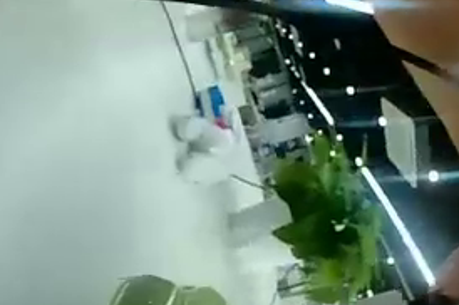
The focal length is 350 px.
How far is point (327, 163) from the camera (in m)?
0.604
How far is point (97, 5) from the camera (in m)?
0.330
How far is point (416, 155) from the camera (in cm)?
400.5
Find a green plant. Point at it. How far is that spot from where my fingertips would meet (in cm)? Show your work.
Where the fingertips would meet: at (263, 301), depth ~ 12.8 cm
Green plant: at (332, 237), depth ~ 62.6 cm
Ahead = object depth - fingertip depth = 62.6 - 12.8 = 49.8 cm
Right of the fingertips ~ 17.1 cm
Down from the fingertips ~ 9.3 cm
Distance = sqrt(ahead**2 + right**2 + down**2) = sqrt(49.8**2 + 17.1**2 + 9.3**2) = 53.5 cm
